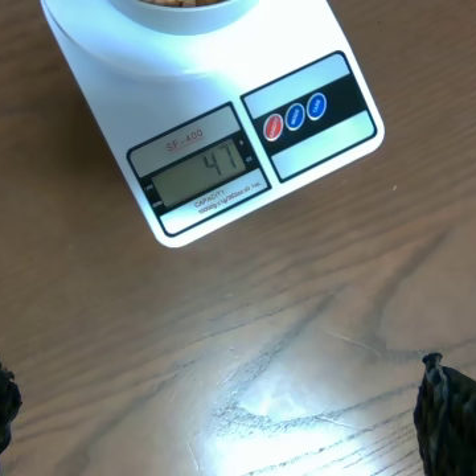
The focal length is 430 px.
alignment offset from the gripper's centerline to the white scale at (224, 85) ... right 0.002 meters; up 0.043 meters
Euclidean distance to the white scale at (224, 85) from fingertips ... 0.193 meters
